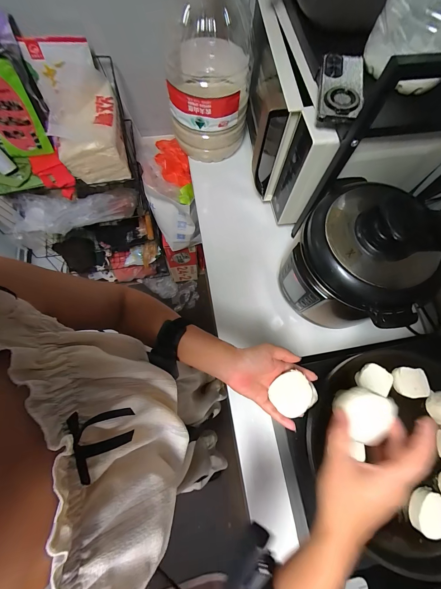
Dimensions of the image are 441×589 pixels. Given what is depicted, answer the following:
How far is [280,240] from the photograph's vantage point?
2.460ft

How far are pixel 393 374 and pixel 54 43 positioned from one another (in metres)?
1.092

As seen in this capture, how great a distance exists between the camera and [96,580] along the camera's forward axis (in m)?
0.187

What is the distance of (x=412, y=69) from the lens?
339 mm

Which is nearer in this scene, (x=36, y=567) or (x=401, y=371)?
(x=36, y=567)

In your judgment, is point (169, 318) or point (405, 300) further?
point (405, 300)

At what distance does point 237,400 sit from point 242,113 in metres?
0.772

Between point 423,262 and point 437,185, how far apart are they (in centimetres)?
31.1

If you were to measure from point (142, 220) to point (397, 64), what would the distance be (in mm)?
957

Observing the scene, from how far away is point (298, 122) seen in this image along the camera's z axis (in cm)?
51.5

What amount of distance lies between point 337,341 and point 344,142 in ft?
1.493

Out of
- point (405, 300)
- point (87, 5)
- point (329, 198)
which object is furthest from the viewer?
point (87, 5)

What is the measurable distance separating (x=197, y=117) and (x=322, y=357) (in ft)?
2.335

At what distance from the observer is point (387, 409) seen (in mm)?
294

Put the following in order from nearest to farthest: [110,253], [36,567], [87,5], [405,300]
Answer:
[36,567], [405,300], [87,5], [110,253]

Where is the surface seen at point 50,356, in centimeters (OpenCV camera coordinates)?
(-14.1, 5.2, 20.8)

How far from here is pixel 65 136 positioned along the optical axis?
0.645m

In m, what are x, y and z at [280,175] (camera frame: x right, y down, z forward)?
(0.155, -0.306, 0.645)

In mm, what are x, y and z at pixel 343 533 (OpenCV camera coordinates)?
(119, 230, 243)

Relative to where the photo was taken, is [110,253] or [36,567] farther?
[110,253]

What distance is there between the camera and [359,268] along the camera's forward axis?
1.469ft

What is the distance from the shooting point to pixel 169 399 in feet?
1.135

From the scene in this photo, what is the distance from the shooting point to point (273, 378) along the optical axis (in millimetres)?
396
